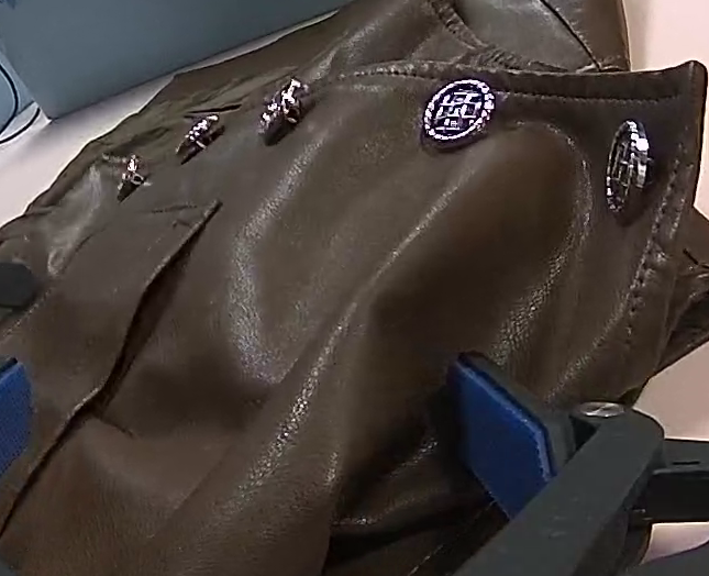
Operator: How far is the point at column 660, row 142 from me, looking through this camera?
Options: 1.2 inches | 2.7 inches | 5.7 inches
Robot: 5.7 inches
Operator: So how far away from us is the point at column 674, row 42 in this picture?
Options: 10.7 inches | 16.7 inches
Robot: 10.7 inches
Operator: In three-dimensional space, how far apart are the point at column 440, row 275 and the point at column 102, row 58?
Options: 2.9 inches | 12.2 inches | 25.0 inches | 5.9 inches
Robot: 25.0 inches
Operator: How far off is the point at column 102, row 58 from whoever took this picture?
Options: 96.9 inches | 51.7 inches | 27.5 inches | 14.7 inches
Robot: 27.5 inches
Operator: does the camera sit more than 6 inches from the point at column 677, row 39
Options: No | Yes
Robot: Yes
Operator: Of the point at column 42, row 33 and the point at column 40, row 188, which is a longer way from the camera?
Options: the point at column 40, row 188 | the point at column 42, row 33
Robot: the point at column 42, row 33
